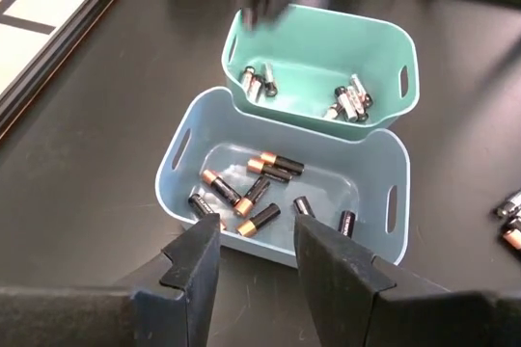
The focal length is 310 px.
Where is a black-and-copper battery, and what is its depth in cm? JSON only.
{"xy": [228, 193], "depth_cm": 31.7}
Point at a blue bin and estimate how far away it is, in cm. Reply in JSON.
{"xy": [354, 172], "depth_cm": 32.9}
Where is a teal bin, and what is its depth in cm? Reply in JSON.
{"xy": [324, 44], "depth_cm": 40.8}
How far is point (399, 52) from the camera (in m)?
0.366
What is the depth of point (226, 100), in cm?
31.4
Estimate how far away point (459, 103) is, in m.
0.410
